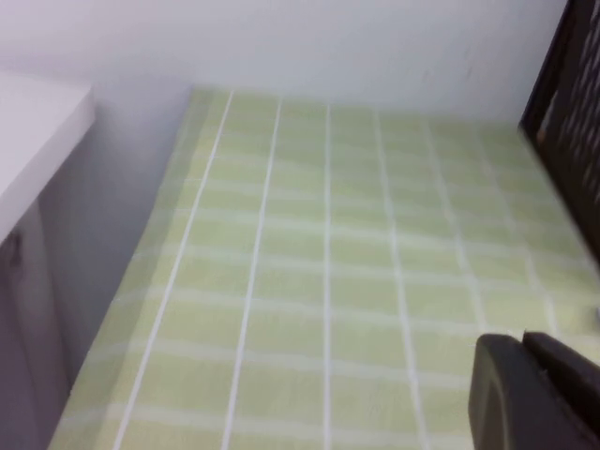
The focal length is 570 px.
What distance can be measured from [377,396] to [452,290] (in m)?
0.108

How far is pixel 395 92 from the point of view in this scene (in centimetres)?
58.8

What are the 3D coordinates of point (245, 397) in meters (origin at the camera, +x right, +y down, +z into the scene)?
(-0.029, 0.085, 0.291)

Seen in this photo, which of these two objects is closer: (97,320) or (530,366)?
(530,366)

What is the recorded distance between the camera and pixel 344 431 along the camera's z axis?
11.14 inches

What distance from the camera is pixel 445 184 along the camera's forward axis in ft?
1.607

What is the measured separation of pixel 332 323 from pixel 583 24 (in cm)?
36.6

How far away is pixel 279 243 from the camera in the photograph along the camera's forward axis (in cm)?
39.6

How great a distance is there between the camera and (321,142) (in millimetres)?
523

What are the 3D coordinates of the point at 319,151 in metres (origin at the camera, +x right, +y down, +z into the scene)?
(0.015, -0.071, 0.508)

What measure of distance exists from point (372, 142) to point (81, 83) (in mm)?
295

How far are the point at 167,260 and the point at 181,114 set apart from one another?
277mm

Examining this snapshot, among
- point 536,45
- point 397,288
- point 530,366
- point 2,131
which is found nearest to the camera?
point 530,366

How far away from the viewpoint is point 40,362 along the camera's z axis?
67.9 centimetres

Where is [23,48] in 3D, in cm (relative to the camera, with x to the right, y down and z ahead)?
(-27.3, -17.9, 56.4)

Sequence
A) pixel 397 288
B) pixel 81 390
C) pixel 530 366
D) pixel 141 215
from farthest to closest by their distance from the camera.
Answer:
pixel 141 215 → pixel 397 288 → pixel 81 390 → pixel 530 366

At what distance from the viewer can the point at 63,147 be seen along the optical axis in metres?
0.510

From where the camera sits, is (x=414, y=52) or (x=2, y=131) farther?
(x=414, y=52)

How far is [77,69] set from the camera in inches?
22.67

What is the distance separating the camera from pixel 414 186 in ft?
1.576

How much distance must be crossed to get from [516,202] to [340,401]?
268 millimetres

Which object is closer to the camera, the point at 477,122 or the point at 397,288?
the point at 397,288

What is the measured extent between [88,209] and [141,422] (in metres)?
0.455
